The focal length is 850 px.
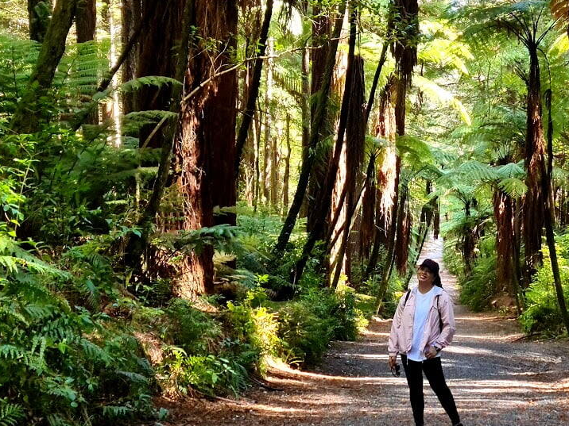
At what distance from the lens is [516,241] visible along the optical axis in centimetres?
2230

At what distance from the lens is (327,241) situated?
1710 cm

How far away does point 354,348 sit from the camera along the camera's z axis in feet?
51.1

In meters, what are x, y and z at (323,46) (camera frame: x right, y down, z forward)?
(0.70, -2.86, 14.87)

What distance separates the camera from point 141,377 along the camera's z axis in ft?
20.9

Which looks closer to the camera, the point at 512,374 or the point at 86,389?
the point at 86,389

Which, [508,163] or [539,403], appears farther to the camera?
[508,163]

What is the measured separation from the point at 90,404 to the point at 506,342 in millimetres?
14168

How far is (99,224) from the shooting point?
894 cm

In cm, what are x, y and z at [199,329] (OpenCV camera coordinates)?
(-79, 111, 824)

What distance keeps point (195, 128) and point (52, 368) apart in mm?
4903

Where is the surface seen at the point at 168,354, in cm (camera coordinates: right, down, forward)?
(-98, 122, 753)

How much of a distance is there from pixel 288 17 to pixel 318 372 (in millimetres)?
4990

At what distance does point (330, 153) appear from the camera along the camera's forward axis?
670 inches

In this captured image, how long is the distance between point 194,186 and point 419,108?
20422mm

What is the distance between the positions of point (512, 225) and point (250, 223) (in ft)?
50.1

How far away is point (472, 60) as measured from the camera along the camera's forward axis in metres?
19.8

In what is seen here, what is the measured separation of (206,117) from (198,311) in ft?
8.04

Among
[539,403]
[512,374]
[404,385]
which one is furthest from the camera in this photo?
[512,374]

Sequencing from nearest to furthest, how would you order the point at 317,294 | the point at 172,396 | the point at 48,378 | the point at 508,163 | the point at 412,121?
the point at 48,378, the point at 172,396, the point at 317,294, the point at 508,163, the point at 412,121

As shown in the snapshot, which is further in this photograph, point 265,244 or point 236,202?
point 265,244

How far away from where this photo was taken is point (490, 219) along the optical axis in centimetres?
4365

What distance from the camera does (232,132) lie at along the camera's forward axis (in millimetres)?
10557
